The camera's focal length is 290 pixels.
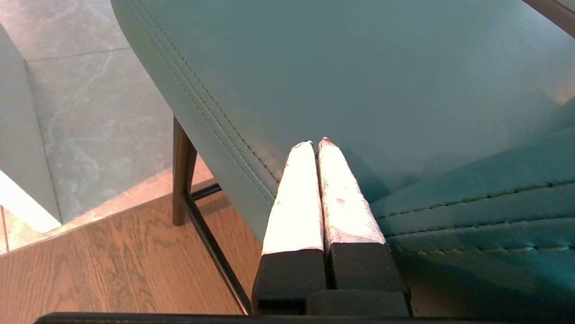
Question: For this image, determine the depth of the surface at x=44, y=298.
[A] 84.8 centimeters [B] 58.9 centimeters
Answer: B

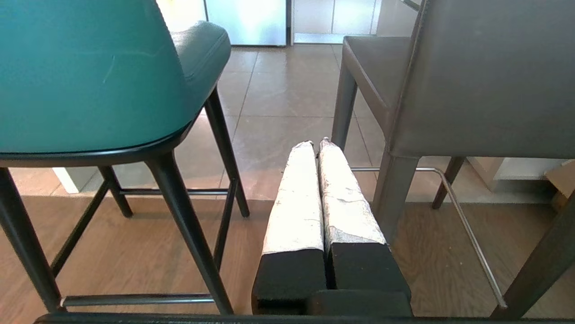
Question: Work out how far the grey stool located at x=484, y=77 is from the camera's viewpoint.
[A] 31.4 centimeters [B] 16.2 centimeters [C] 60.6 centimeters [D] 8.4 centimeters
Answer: A

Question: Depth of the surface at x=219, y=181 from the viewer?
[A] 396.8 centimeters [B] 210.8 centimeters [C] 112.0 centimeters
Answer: C

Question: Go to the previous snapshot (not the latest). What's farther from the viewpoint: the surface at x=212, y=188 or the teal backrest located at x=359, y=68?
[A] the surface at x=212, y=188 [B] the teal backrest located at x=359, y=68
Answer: A

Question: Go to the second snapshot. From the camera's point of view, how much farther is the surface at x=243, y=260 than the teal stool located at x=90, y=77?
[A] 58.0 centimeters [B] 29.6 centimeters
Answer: A

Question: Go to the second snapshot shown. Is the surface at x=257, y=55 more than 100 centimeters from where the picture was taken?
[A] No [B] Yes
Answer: B

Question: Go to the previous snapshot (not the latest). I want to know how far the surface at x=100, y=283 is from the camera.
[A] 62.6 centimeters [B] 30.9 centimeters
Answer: A

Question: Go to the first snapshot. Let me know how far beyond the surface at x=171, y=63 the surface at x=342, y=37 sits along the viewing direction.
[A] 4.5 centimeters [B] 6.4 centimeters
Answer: A

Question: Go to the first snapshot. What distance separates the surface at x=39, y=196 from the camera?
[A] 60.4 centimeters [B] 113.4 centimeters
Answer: A

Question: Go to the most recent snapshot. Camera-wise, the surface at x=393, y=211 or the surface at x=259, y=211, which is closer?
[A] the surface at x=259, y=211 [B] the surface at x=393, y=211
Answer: B

